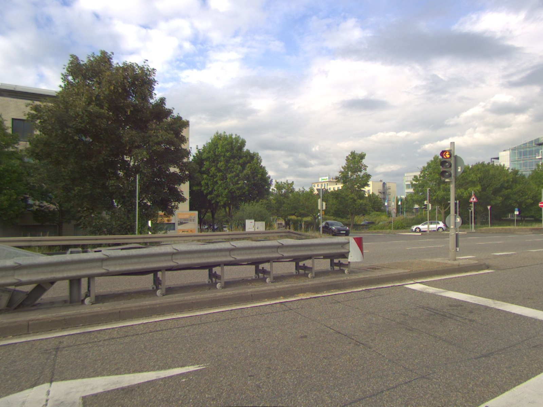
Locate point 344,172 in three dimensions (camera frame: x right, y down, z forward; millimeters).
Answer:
(12430, -5067, 58192)

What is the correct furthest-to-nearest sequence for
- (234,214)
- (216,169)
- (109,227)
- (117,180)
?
(216,169) > (234,214) > (117,180) > (109,227)

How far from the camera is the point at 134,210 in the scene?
14.3 m

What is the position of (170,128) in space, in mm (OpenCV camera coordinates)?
(-5178, -3668, 16859)

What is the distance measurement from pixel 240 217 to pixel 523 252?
25.5 meters

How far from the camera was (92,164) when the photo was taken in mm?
18257

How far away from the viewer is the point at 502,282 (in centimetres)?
710

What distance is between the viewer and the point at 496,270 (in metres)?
8.52

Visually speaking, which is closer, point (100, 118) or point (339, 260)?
point (339, 260)

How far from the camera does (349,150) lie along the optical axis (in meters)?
58.3

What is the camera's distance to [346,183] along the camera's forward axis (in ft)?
185

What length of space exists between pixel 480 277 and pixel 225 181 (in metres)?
38.9

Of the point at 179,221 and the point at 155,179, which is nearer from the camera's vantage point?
the point at 155,179

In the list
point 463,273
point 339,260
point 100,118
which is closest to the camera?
point 339,260

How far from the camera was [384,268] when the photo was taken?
7.81m

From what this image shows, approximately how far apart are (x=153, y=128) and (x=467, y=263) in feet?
44.2

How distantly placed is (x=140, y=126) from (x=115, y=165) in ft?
8.62

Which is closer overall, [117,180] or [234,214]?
[117,180]

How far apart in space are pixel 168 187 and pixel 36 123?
668 centimetres

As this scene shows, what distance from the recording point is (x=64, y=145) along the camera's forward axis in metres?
14.5

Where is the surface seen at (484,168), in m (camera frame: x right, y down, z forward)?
(34.09, -5.45, 55.28)

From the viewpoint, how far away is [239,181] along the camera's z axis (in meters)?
40.6

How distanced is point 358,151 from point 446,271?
167ft
